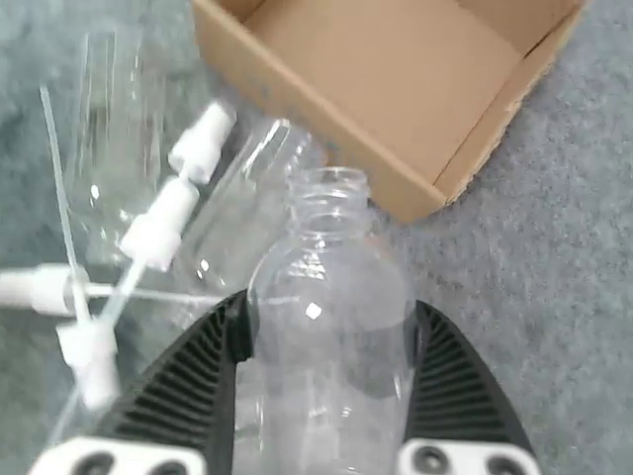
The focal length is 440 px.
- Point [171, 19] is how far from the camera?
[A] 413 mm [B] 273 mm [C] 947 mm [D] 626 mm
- B
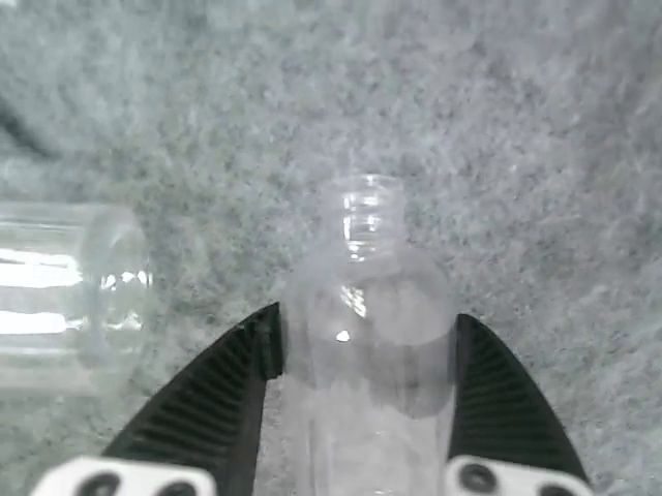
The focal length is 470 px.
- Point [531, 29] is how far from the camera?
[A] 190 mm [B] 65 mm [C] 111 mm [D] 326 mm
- C
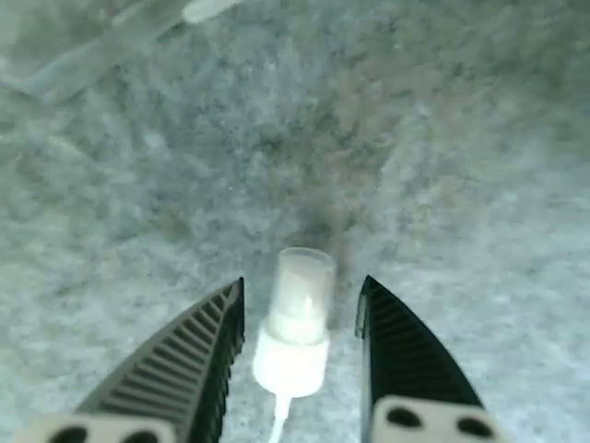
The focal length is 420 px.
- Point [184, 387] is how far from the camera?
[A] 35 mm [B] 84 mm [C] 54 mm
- B
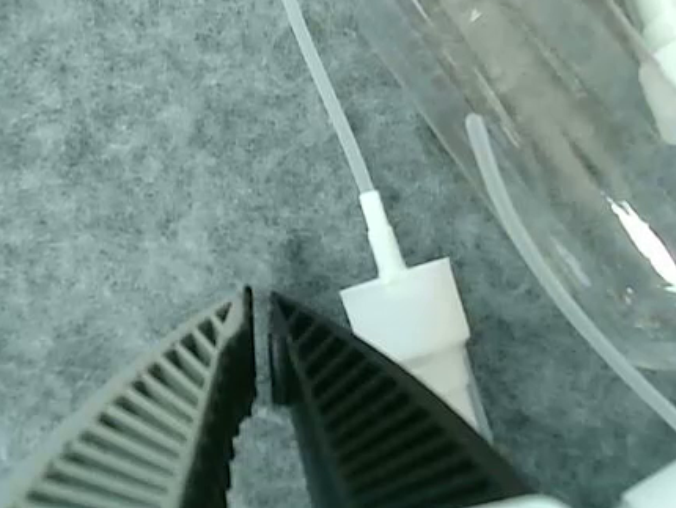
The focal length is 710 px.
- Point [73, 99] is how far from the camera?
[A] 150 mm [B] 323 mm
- A
